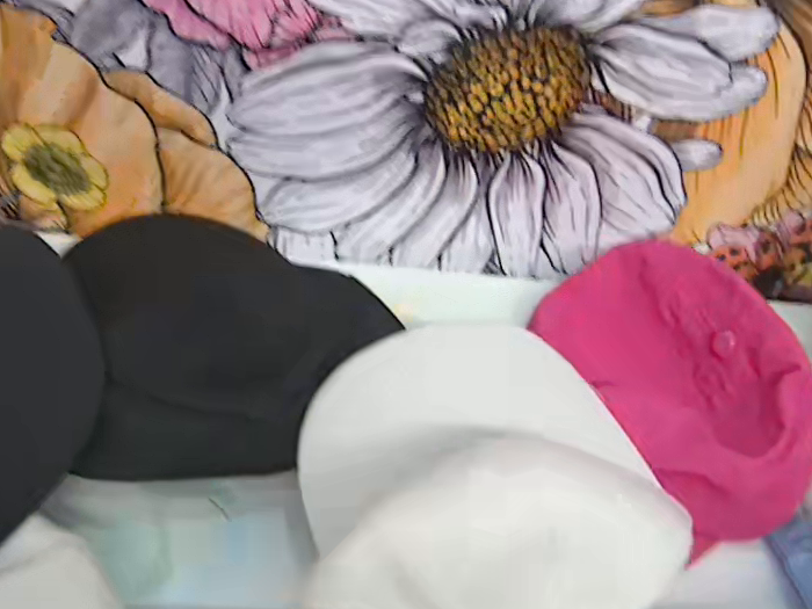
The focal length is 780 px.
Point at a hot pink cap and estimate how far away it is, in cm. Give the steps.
Location: (696, 368)
Opposite edges: (605, 253), (794, 513)
Apparent span = √((794 − 605)² + (513 − 253)²) = 321 px
Real span ≈ 19.5 cm
Distance = focal length × real span ÷ apparent span = 780 × 19.5 ÷ 321 = 47.4 cm
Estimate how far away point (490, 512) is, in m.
0.312
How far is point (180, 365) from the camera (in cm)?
37.4
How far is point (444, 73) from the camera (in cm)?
47.1
